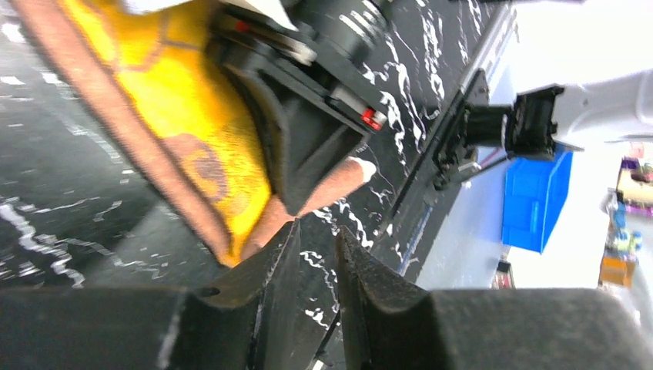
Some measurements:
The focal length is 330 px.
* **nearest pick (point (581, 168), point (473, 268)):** point (473, 268)
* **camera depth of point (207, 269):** 220mm
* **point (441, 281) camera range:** 541mm
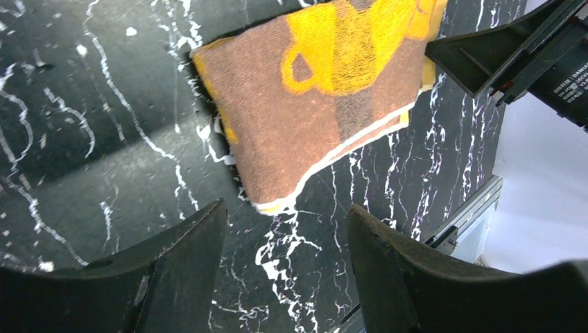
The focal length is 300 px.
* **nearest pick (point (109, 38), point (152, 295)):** point (152, 295)
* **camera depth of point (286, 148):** 220mm
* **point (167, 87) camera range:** 185mm
